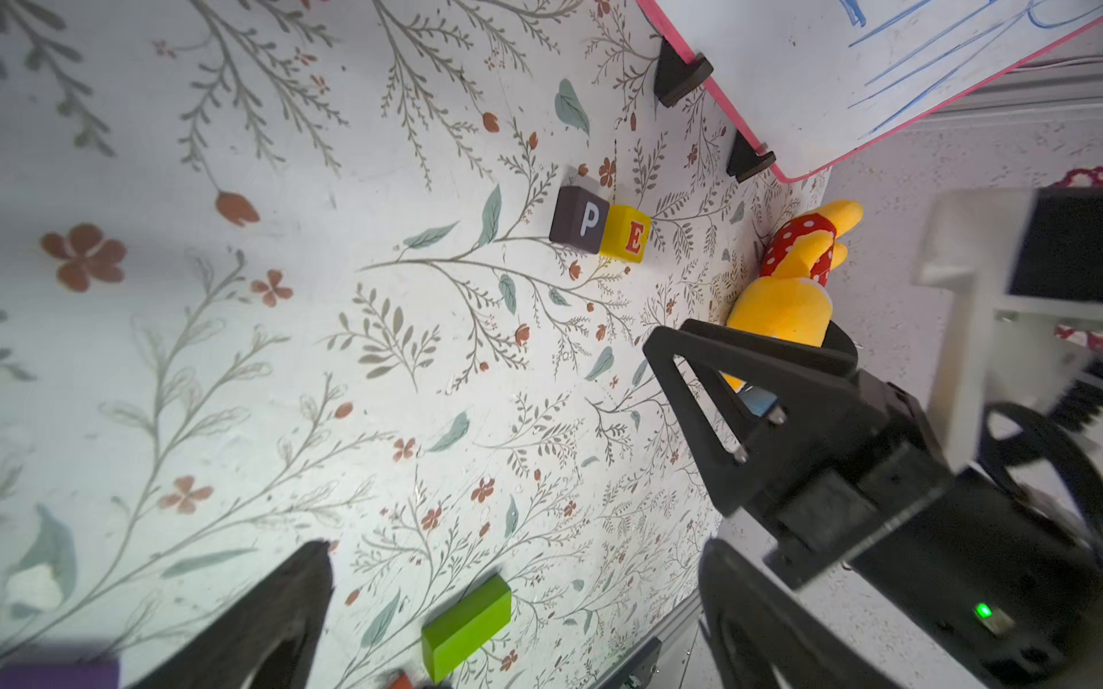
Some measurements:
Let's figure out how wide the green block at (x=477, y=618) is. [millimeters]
roughly 34 mm
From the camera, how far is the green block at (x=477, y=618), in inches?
Around 9.6 in.
